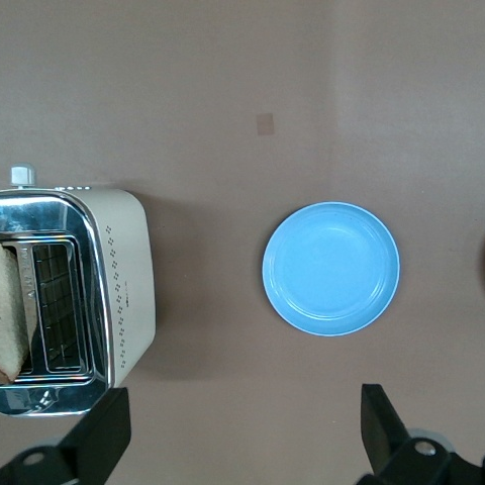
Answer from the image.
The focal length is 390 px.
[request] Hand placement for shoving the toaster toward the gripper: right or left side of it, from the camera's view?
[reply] Left
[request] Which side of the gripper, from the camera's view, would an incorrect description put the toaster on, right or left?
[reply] Right
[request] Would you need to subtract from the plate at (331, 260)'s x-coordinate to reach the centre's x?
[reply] Yes
